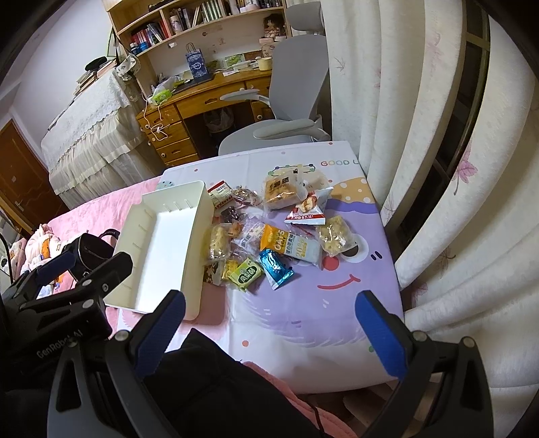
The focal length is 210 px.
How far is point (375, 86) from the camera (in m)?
0.317
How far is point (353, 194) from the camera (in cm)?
47.4
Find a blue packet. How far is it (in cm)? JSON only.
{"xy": [275, 269], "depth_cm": 38.6}
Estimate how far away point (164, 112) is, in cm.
112.8
